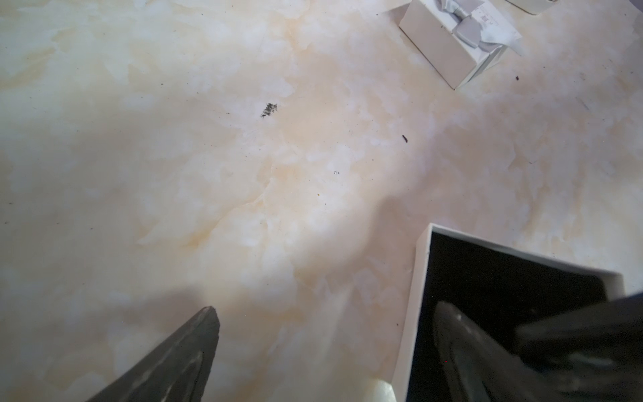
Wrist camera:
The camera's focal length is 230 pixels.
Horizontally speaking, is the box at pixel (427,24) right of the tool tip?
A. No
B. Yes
B.
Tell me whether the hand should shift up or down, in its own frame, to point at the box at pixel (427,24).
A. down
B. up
B.
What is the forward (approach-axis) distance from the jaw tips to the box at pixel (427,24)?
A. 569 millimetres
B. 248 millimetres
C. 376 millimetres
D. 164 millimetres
D.
